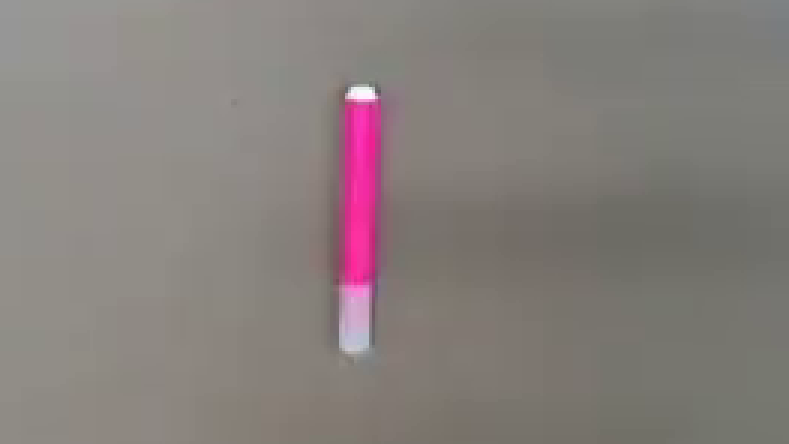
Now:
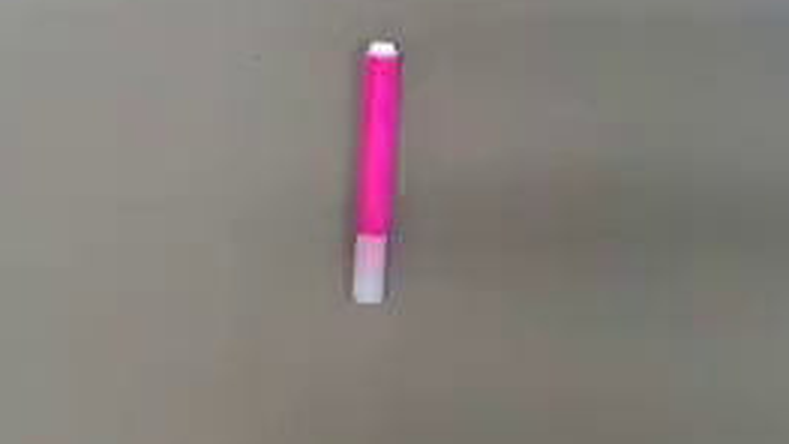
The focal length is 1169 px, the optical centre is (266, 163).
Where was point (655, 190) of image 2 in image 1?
[647, 230]
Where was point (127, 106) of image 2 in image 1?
[103, 157]
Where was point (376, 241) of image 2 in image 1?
[361, 290]
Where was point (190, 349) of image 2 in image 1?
[174, 404]
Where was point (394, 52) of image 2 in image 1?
[375, 96]
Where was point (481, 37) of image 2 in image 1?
[463, 78]
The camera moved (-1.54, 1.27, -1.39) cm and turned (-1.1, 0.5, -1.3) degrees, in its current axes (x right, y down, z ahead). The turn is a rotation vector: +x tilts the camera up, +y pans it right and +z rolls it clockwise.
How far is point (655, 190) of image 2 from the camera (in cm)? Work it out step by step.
Same point in image 1: (647, 230)
Lens distortion: small
Without the rotation = (647, 230) rotated by (1.1, -0.5, 1.3) degrees = (634, 216)
Disparity in y = 216 - 190 = 26 px
Pixels from centre = 216 - 163 = 53 px
Depth = (focal length · move down - pixels from centre · move ahead) / disparity = (1169 · 1.27 - 53 · (-1.39)) / 26 = (1484.63 - (-73.67)) / 26 = 1558.3 / 26 = 59.9 cm
